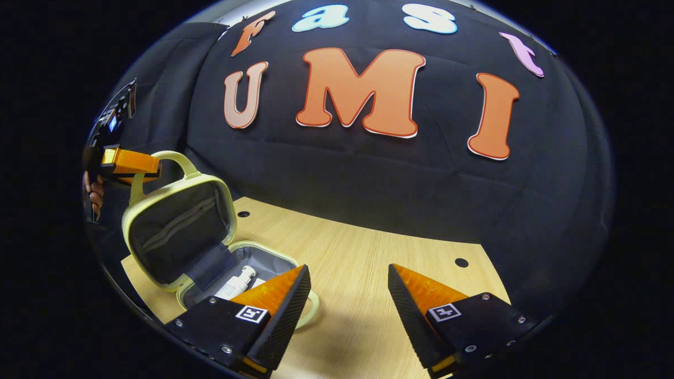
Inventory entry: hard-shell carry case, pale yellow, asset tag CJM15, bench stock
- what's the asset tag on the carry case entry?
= CJM15
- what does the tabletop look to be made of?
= light wood or wood laminate
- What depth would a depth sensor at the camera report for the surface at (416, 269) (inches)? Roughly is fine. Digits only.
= 17
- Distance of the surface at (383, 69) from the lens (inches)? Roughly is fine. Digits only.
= 15
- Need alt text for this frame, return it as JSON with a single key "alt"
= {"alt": "Fisheye view of two black and orange gripper fingers over a table, with an open pale yellow-green case on the left and colorful letters on a dark backdrop"}
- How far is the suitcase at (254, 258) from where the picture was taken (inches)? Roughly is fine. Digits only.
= 16
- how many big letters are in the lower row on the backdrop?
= three
